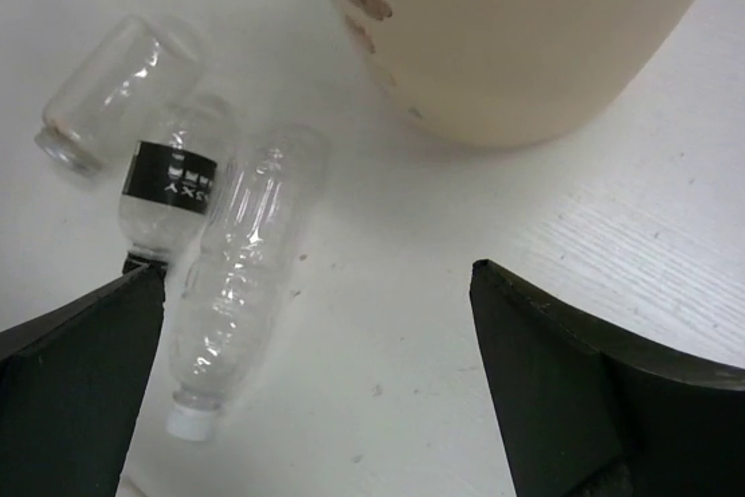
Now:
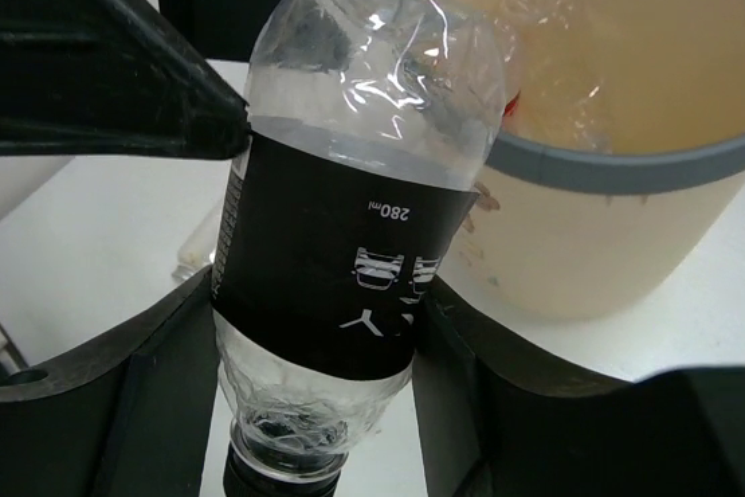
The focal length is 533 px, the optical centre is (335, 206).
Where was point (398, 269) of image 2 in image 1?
moved
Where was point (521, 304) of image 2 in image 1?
[452, 135]
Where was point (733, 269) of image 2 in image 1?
[710, 61]
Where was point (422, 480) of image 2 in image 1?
[349, 344]
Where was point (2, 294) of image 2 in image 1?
out of view
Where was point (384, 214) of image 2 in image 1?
moved
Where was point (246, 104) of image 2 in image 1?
moved
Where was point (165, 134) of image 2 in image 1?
moved
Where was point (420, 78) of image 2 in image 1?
moved
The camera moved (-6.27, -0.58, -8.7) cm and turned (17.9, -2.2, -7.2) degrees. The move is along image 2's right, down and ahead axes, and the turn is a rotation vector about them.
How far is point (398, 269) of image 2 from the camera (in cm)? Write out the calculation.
In image 1: it moved, so can't triangulate
Estimated depth ≈ 10.6 cm
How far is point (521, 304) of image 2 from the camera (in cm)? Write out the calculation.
In image 1: (452, 135)
Lens distortion: small
Corrected for the turn = (452, 135) rotated by (-17.9, 2.2, 7.2) degrees = (473, 320)
Disparity in x = 473 - 521 = -48 px
Pixels from centre = 473 - 335 = 138 px
Depth = (focal length × move right - pixels from centre × move ahead) / disparity = (533 × (-6.27) - 138 × (-8.7)) / (-48) = (-3341.91 - (-1200.6)) / (-48) = -2141.31 / (-48) = 44.6 cm
